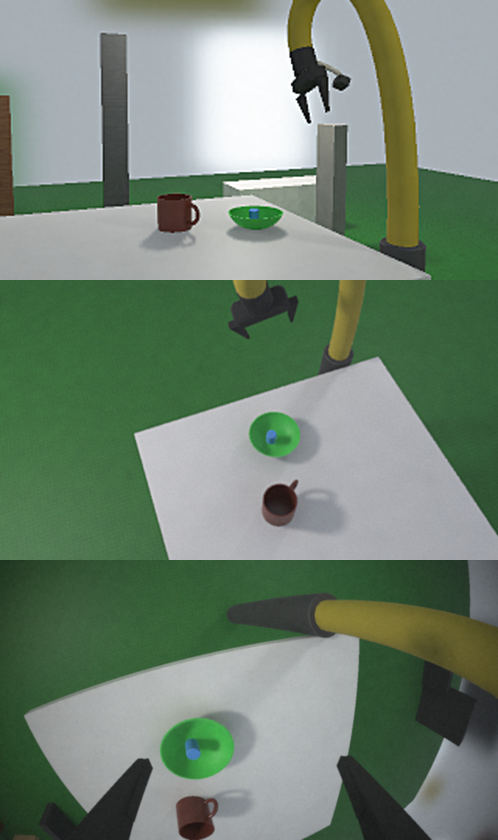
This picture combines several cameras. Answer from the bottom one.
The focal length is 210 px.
(1) Ranking point x=20, y=666 and the bowl at x=208, y=742 by distance from the camera, which comes out farther?
Solution: point x=20, y=666
(2) Work out how far point x=176, y=665 is from the camera's viewpoint. (Unit: centimetres) Just the number.
Solution: 32
(3) How far from the mug at x=195, y=813 is point x=20, y=666 (centimetres)? Just the number.
Solution: 116
(4) Find the distance between the mug at x=195, y=813 and the camera. (Unit: centimetres) Just the number.
Solution: 39
(5) What distance is point x=61, y=613 from the camera at (centimetres)? Just the number.
Solution: 62
